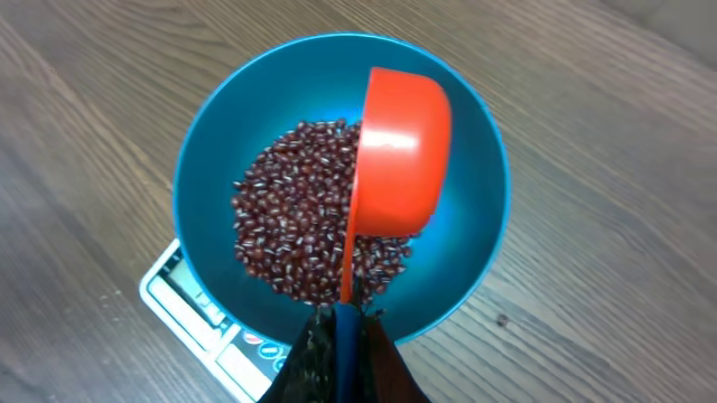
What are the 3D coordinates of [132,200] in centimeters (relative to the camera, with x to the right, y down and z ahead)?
(-17.9, 0.1, 29.1)

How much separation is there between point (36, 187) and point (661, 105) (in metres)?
0.516

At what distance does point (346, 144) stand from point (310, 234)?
0.218ft

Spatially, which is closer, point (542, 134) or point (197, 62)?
point (542, 134)

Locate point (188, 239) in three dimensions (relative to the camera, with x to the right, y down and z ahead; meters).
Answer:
(-0.083, 0.019, 0.180)

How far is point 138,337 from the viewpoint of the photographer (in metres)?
0.263

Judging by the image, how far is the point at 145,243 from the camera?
0.922 ft

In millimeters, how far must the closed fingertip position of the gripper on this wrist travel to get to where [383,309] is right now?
119

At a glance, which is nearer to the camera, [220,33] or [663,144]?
[663,144]

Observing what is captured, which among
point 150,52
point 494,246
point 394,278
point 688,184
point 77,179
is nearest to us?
point 494,246

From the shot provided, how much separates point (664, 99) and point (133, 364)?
1.502ft

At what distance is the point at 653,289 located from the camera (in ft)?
0.838

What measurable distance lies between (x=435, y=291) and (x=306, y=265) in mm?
75

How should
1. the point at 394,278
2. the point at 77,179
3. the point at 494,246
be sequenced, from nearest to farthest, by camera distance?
the point at 494,246 → the point at 394,278 → the point at 77,179

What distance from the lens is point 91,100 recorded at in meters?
0.317

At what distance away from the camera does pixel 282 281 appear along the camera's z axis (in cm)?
21.2

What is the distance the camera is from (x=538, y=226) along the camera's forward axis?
271 millimetres

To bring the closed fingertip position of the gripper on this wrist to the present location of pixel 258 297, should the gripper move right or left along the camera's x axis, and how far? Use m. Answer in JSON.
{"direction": "left", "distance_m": 0.053}

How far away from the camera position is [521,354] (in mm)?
248

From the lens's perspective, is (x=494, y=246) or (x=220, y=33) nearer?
(x=494, y=246)

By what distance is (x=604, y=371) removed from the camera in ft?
0.798

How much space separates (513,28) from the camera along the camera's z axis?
0.317 metres

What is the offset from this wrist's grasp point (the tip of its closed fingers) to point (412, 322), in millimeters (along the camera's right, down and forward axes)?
(27, 23, 77)

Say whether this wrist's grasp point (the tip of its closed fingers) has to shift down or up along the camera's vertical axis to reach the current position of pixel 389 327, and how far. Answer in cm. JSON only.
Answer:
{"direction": "down", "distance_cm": 2.9}

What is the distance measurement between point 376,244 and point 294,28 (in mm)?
220

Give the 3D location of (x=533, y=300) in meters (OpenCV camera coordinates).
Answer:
(0.127, 0.071, 0.257)

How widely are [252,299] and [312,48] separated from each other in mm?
142
